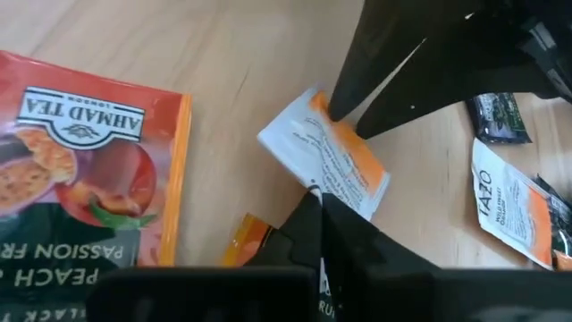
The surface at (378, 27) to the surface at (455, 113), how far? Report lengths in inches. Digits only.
5
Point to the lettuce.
not visible
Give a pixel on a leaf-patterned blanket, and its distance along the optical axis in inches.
not found
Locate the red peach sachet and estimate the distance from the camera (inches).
(85, 170), 4 inches
